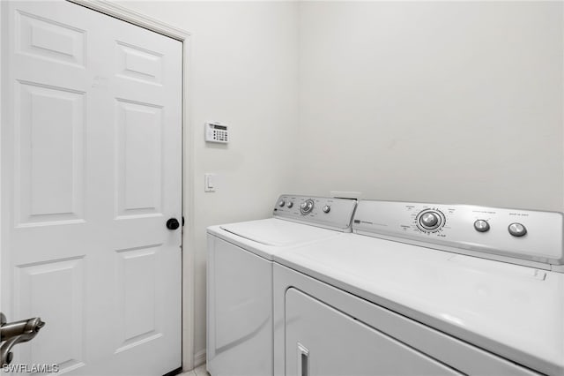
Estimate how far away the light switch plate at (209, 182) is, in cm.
158.2
